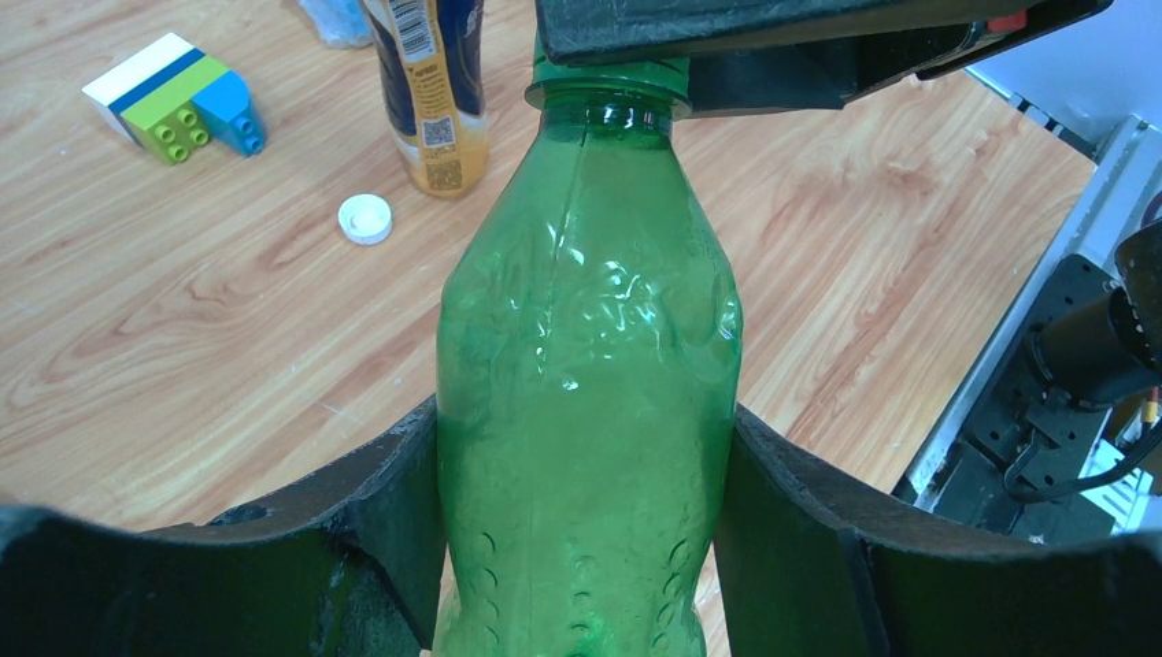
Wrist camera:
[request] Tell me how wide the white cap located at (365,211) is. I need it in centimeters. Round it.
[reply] 3cm
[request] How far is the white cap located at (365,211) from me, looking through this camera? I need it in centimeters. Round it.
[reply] 36cm
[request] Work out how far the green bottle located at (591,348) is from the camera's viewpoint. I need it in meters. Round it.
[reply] 0.10m
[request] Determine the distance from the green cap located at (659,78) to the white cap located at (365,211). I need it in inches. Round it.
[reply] 12in
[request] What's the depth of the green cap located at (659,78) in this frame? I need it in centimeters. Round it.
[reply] 10cm
